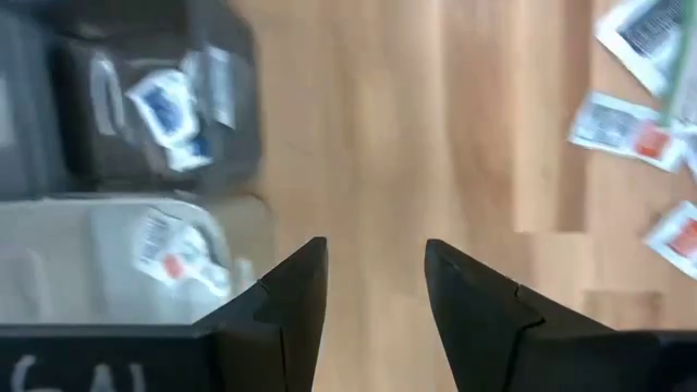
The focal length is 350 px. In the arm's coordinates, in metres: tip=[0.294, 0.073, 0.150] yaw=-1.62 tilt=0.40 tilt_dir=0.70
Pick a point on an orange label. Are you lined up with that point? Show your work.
Orange label: pixel (655, 139)
Where the gripper would land: (424, 213)
Offset right in the picture ~ 0.140 m
Offset up in the picture ~ 0.048 m
Picture right, in the arm's axes = (cos(yaw), sin(yaw)) = (cos(-1.62), sin(-1.62)) = (-0.049, -0.999)
Picture up, in the arm's axes = (-sin(yaw), cos(yaw)) = (0.999, -0.049)
Move = offset right * picture right + offset up * picture up = 0.140 * (-0.049, -0.999) + 0.048 * (0.999, -0.049) = (0.041, -0.142) m
Goal = tip + move = (0.294, 0.073) + (0.041, -0.142) = (0.335, -0.069) m
Length of the move = sqrt(0.041**2 + (-0.142)**2) = 0.148 m
Lined up (within 0.02 m)? 0.148 >= 0.02, so no
